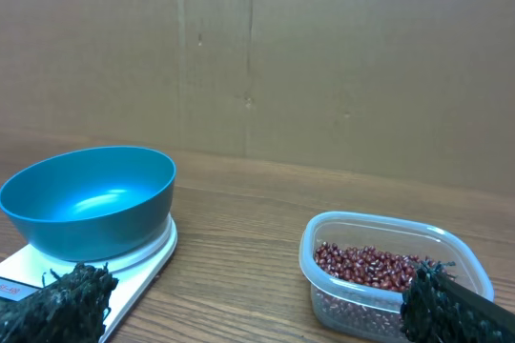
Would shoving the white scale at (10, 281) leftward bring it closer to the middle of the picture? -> no
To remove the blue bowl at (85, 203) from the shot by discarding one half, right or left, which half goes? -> left
